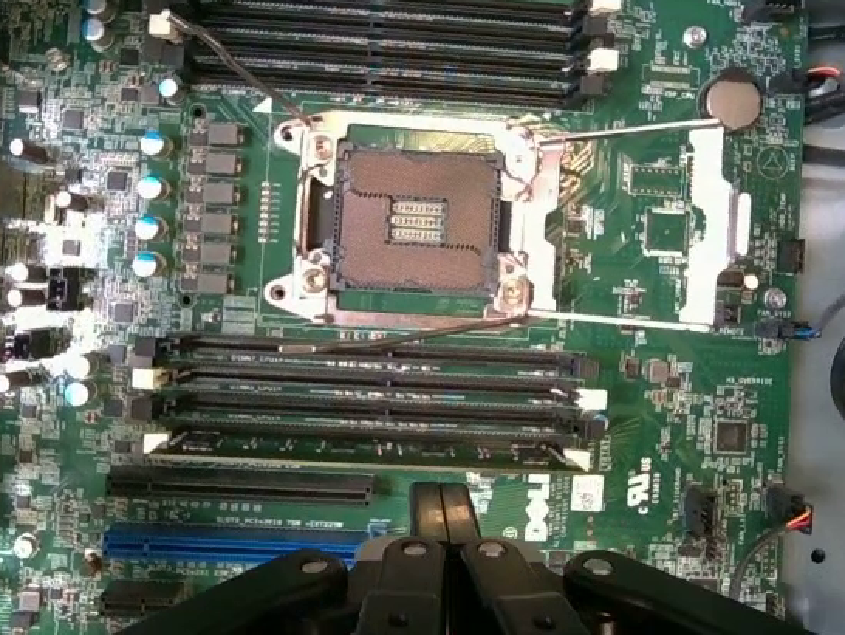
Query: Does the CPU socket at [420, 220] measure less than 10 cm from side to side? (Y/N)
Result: Y
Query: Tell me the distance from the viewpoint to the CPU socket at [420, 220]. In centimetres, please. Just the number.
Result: 22
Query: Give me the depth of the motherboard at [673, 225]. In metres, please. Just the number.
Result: 0.22
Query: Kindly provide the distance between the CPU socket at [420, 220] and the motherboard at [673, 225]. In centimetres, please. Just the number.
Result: 9
